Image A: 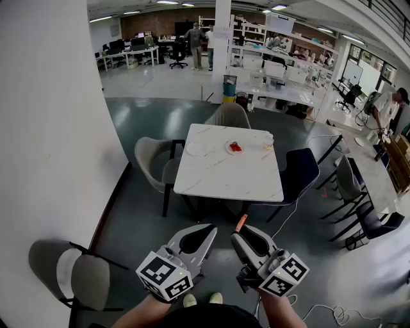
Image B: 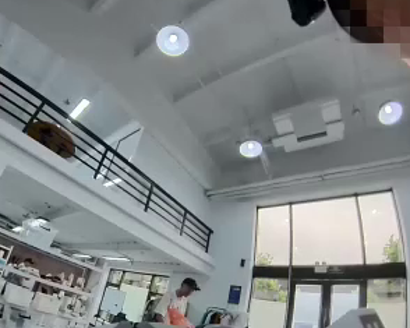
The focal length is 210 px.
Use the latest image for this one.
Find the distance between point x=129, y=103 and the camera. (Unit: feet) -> 14.6 feet.
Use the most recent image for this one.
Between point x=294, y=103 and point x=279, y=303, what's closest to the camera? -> Point x=279, y=303.
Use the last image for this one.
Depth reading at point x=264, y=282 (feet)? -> 15.9 feet.
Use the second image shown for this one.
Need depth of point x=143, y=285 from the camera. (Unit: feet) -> 19.6 feet.
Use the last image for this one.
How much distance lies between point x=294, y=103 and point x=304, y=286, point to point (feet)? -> 14.1 feet.
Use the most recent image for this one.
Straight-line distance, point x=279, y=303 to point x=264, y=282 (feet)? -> 2.1 feet.
